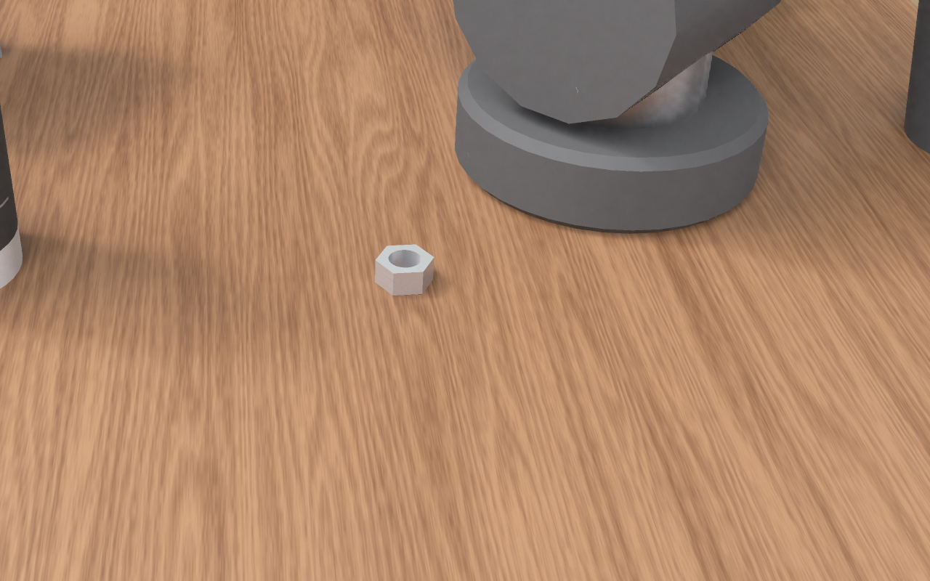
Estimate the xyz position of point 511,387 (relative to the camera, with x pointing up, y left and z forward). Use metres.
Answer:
(-0.033, -0.016, 0.471)

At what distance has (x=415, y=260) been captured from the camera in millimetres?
522

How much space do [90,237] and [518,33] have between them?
18.5 cm

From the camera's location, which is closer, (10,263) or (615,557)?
(615,557)

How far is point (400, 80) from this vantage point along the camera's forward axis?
0.67 metres

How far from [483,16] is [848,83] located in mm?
236

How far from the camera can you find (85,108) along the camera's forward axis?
0.63 meters

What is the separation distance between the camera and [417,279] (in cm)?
51.1

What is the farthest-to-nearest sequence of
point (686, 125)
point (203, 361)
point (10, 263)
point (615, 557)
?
1. point (686, 125)
2. point (10, 263)
3. point (203, 361)
4. point (615, 557)

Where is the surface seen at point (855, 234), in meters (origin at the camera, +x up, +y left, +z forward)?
(0.023, -0.161, 0.569)

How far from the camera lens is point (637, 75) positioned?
516 millimetres

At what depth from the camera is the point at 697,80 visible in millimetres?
564

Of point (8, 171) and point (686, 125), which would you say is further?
point (686, 125)

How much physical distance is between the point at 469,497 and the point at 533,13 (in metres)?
0.20

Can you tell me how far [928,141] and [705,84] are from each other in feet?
0.40

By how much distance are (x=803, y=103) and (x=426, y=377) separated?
0.956 ft

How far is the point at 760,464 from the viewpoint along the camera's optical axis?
17.51 inches

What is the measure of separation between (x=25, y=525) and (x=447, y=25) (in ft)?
1.32

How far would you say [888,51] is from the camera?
0.73 m

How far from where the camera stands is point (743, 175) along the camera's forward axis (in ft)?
1.87

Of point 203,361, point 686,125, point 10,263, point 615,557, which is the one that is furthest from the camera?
point 686,125

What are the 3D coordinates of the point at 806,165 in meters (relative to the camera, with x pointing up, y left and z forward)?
(0.056, -0.153, 0.617)

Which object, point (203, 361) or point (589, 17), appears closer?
point (203, 361)
